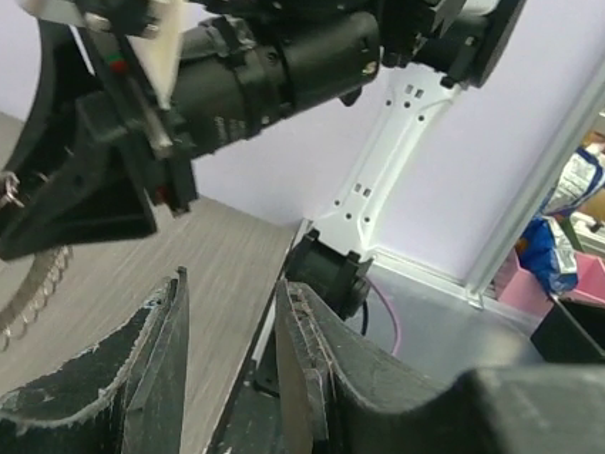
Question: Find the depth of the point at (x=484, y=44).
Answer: Approximately 0.495 m

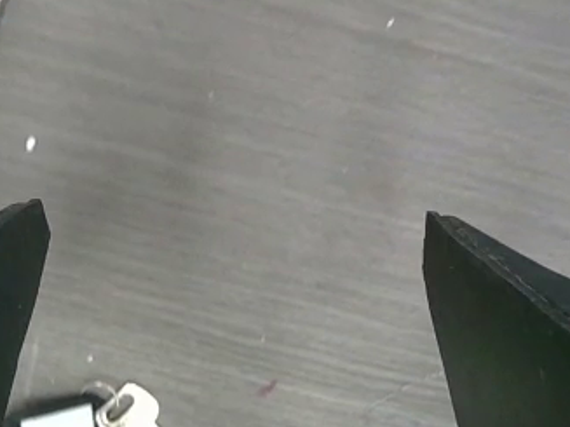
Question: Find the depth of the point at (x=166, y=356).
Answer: Approximately 0.304 m

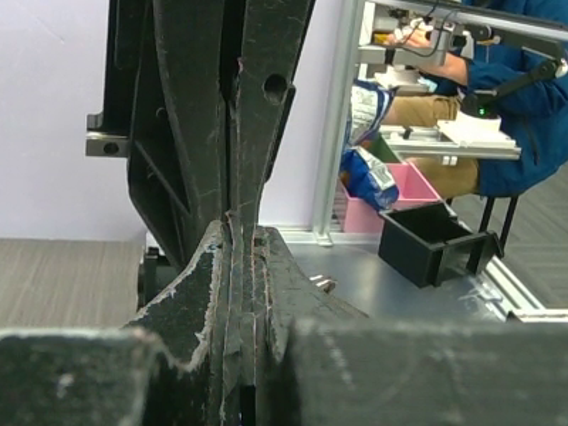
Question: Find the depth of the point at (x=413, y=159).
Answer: Approximately 1.423 m

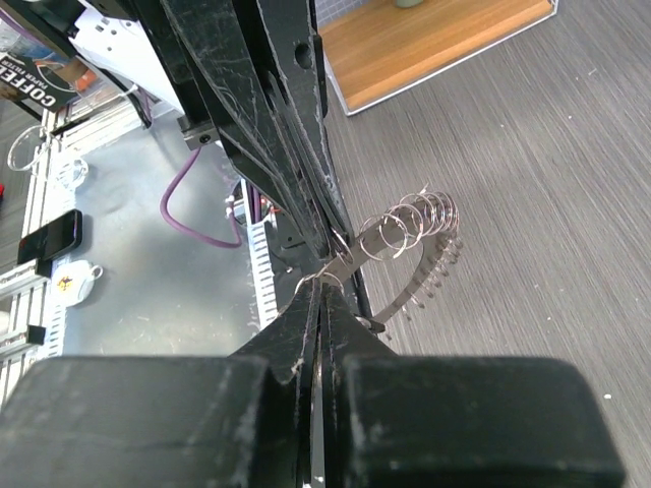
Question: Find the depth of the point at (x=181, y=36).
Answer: Approximately 0.137 m

